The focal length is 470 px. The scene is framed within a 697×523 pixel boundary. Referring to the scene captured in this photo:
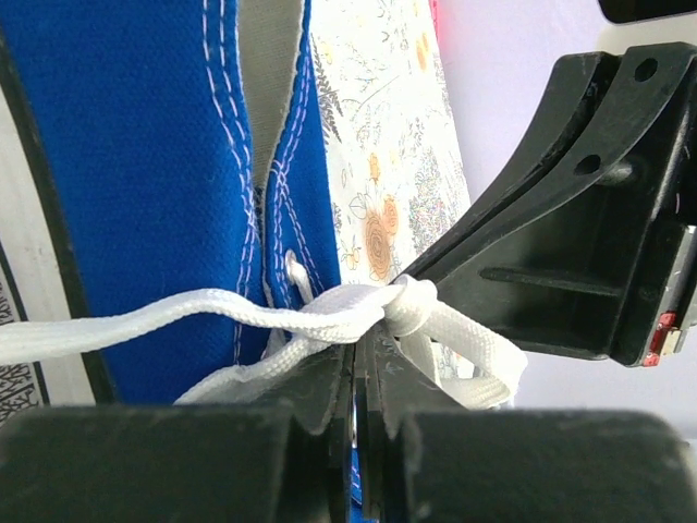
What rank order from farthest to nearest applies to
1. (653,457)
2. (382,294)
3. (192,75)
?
1. (382,294)
2. (192,75)
3. (653,457)

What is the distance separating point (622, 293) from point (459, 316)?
6.8 centimetres

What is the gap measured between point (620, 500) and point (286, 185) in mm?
101

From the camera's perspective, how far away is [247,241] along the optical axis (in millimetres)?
94

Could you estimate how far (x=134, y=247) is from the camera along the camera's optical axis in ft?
0.29

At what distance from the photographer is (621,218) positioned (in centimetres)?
15.0

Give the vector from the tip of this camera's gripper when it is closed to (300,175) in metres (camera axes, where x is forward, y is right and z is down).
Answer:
(-0.028, -0.017, -0.042)

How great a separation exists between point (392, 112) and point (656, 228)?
267mm

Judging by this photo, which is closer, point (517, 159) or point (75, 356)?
point (75, 356)

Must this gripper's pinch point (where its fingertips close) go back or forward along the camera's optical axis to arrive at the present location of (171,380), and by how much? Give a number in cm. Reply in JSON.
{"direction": "back", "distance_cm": 5.2}

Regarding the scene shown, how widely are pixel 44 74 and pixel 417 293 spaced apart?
0.09 meters

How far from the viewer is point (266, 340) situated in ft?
0.34

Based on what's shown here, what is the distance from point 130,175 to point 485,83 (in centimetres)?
60.9

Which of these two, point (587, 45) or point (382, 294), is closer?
point (382, 294)

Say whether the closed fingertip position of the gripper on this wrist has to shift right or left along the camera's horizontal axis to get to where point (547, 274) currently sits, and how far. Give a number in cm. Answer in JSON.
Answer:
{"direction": "right", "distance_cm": 6.2}

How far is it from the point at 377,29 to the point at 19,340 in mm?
356

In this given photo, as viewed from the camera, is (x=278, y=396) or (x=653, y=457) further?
(x=278, y=396)

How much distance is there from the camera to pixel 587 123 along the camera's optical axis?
6.21 inches

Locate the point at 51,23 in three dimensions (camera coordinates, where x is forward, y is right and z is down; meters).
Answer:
(0.084, -0.052, -0.042)

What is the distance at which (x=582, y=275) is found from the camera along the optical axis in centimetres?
15.7

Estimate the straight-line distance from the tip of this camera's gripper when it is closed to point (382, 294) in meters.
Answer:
0.04

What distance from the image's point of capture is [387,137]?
360 mm

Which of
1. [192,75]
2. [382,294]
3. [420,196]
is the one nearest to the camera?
[192,75]

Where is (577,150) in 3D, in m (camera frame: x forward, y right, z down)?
(0.147, 0.074, -0.035)

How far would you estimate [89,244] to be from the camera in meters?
0.09

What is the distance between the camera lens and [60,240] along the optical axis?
3.63 inches

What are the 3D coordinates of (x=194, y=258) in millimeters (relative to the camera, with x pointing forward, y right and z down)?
(89, -29, -1)
